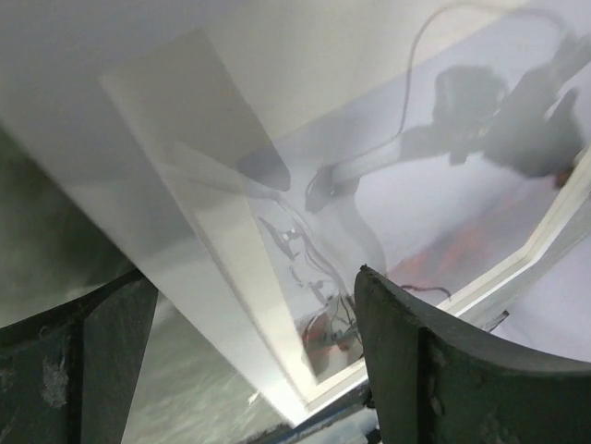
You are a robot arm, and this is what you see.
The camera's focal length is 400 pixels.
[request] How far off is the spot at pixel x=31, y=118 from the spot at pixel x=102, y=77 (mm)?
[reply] ~18 millimeters
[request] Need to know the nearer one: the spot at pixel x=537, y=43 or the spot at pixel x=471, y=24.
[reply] It looks like the spot at pixel x=471, y=24 is nearer.
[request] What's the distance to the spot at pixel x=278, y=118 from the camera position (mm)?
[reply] Approximately 122 millimeters.
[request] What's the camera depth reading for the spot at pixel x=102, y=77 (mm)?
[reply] About 86 millimeters from the camera.
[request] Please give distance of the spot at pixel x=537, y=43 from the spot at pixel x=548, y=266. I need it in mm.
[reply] Just about 608 millimeters.
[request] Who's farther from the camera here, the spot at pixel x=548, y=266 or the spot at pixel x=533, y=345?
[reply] The spot at pixel x=533, y=345, by depth.
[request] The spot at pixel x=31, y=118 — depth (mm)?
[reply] It's about 84 millimeters away.
